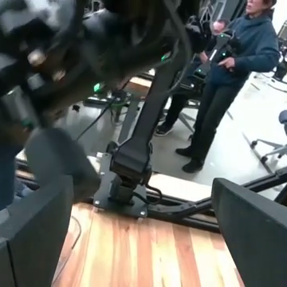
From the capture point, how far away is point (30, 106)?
17.3 cm

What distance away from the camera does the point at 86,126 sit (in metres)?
2.448

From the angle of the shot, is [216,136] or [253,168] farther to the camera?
[216,136]

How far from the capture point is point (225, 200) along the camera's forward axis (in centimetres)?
9.8

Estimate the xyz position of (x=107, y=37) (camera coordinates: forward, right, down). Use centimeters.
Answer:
(18.3, -2.6, -7.6)

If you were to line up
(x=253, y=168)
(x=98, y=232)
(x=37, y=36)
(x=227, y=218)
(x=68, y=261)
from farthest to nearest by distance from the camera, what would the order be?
(x=253, y=168), (x=98, y=232), (x=68, y=261), (x=37, y=36), (x=227, y=218)

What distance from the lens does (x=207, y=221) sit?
66.0 centimetres

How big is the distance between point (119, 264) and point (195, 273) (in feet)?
0.533

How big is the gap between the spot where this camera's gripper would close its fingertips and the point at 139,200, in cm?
53.3

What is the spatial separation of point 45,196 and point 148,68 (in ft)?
0.530

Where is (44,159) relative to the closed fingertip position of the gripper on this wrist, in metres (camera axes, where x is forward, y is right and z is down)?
(0.038, -0.060, -0.011)

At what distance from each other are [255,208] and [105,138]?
2389 mm

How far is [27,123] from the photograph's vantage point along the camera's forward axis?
176 mm

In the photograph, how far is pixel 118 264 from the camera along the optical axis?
492 mm

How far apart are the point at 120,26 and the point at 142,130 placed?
349 millimetres

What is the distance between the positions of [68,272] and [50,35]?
0.430m

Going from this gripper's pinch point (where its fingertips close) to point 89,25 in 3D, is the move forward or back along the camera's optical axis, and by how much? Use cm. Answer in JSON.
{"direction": "forward", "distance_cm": 6.9}

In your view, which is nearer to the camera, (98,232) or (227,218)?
(227,218)

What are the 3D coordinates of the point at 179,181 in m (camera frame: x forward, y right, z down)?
(0.786, 0.107, 0.114)

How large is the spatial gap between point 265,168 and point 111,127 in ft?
6.251

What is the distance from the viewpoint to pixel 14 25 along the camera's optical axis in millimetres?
125

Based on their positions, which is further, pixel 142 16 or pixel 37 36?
pixel 142 16

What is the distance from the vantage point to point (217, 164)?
287.1 cm

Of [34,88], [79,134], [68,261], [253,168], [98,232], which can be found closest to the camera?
[34,88]

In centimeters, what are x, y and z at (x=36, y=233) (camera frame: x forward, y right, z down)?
(6.8, -2.9, 2.5)

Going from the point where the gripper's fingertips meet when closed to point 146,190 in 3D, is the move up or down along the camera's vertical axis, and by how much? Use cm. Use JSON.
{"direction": "down", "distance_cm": 10.1}

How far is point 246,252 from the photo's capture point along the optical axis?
0.086 meters
